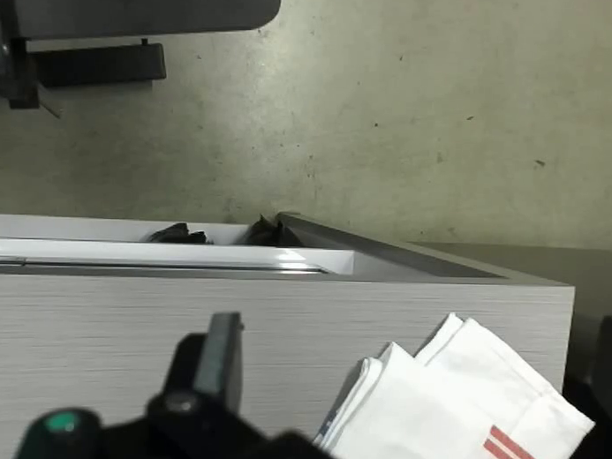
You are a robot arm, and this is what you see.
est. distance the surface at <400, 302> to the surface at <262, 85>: 97 centimeters
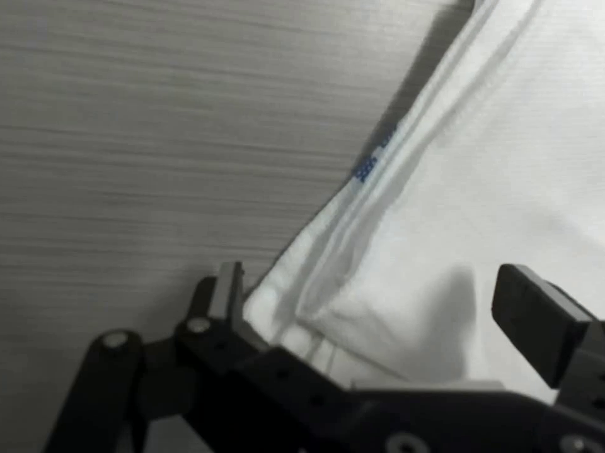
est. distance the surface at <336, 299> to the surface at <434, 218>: 5 centimeters
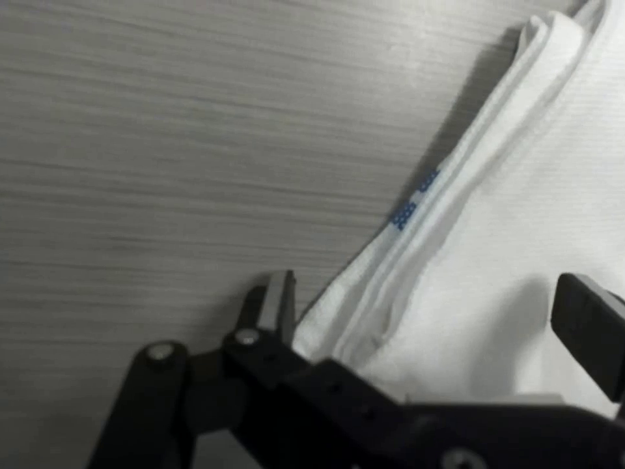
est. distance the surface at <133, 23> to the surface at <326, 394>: 11 centimeters
